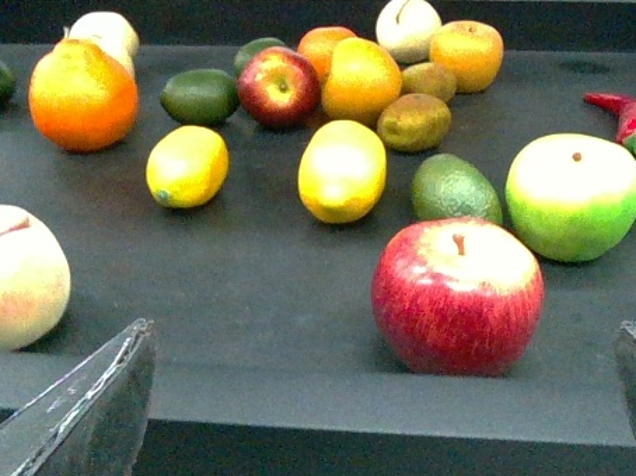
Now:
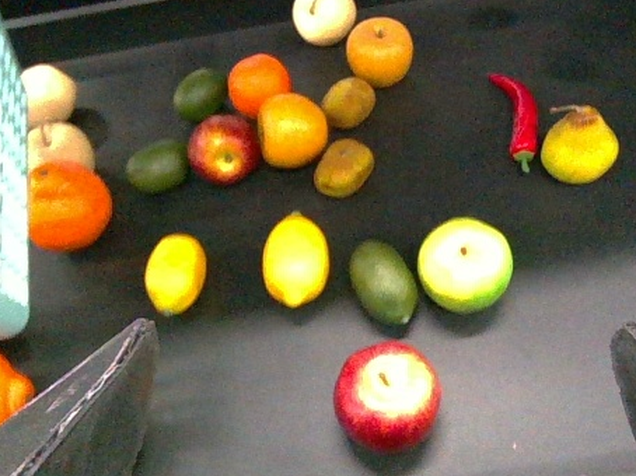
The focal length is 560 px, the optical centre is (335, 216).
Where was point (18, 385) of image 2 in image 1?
hidden
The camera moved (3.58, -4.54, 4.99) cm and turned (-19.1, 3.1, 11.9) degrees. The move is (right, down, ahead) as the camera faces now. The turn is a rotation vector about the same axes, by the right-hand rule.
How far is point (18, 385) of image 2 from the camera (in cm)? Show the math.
In image 1: hidden, so can't triangulate
Depth by eye ~ 49.6 cm
